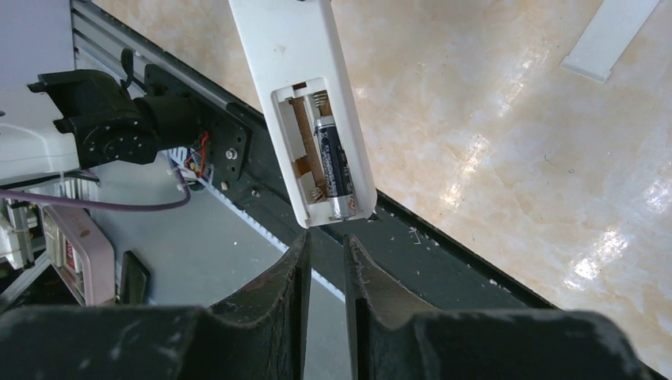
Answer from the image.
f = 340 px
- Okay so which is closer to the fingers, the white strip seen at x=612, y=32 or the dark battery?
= dark battery
